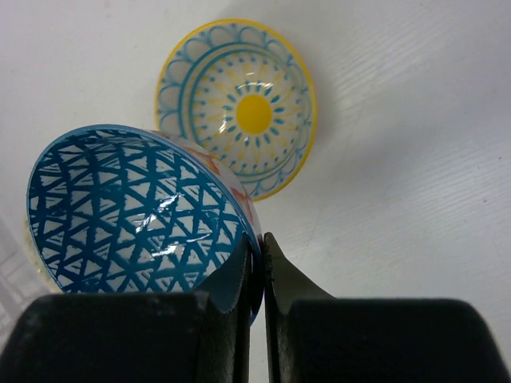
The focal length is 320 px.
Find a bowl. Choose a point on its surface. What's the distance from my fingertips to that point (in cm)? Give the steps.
Where the fingertips would meet: pixel (258, 234), depth: about 14.9 cm
Bowl: pixel (235, 91), depth: about 24.8 cm
Forward = object depth - fingertip depth = 24.8 - 14.9 = 9.9 cm
Right of the fingertips: about -2.0 cm
Down from the fingertips: about -10.1 cm
Total distance = sqrt(forward^2 + right^2 + down^2) = sqrt(9.9^2 + (-2.0)^2 + (-10.1)^2) = 14.3 cm
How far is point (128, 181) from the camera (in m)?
0.170
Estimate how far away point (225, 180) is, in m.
0.131
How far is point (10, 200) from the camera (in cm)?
40.3
